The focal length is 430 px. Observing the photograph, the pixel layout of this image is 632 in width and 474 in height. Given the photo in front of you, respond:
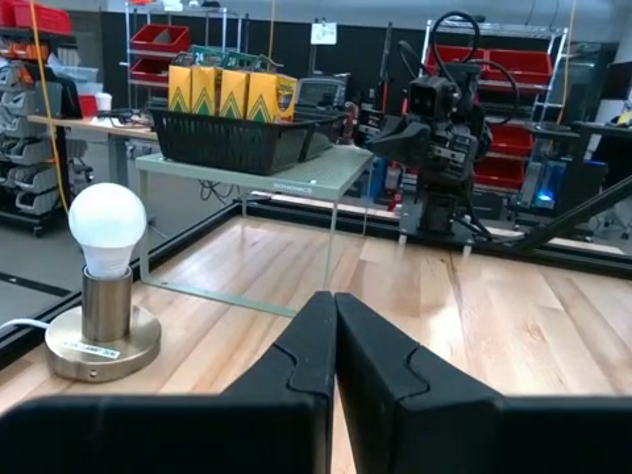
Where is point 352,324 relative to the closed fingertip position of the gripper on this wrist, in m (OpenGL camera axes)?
(0.002, 0.003, 0.024)

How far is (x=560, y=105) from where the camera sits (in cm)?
365.1

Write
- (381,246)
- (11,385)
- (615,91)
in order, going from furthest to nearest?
(615,91) > (381,246) > (11,385)

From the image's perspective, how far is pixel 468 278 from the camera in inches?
24.81

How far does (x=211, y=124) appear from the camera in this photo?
0.422 m

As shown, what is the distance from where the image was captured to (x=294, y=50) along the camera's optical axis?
4.134 meters

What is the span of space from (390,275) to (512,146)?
346.6 centimetres

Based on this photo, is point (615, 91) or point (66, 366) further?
point (615, 91)

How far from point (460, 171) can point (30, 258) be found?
2563mm

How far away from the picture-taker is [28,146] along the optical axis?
2.495m

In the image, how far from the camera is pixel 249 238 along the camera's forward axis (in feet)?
2.274

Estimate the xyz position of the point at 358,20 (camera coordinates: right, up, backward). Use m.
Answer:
(0.398, 2.040, -4.038)

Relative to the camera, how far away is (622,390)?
413 mm

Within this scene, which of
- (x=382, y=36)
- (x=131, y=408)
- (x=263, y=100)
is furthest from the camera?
(x=382, y=36)

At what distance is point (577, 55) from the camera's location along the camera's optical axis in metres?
3.878

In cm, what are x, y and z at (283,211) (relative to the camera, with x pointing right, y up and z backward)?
(-6.1, 4.8, -80.0)

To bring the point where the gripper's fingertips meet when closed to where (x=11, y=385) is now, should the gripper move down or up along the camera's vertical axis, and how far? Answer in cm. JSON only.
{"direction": "down", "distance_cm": 9.8}

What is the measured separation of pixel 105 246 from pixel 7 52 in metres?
2.809

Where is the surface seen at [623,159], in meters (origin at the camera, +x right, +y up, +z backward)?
(2.355, 0.591, -3.363)

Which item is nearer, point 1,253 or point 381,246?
point 381,246

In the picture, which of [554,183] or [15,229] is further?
[554,183]

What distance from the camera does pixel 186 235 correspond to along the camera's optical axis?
63.0cm

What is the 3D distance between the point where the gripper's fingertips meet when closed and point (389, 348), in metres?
0.037

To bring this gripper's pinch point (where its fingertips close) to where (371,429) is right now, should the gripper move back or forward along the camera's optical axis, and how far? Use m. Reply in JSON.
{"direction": "back", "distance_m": 0.037}

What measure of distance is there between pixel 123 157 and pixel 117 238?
8.635 feet

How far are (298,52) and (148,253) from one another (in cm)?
404.8

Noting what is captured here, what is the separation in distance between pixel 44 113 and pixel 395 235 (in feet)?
8.053
